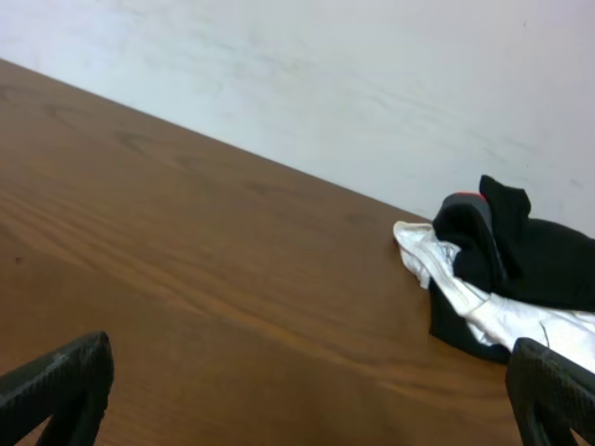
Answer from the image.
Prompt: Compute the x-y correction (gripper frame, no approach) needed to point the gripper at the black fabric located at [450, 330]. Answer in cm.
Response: right: 13.4 centimetres, down: 18.6 centimetres

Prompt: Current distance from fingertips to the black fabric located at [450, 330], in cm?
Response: ~33.1 centimetres

